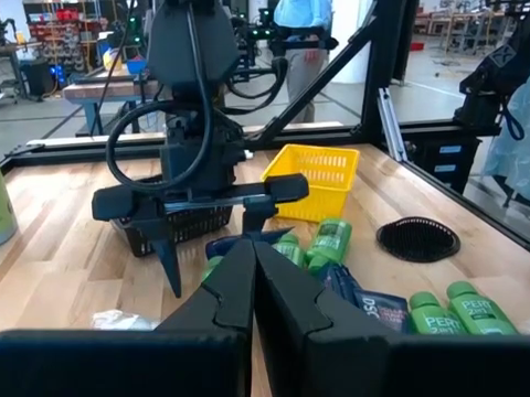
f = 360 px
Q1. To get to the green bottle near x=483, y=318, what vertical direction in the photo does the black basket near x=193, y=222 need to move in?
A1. down

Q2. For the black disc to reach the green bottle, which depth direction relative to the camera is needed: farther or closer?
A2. closer

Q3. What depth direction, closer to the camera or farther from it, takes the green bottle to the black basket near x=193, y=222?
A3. farther

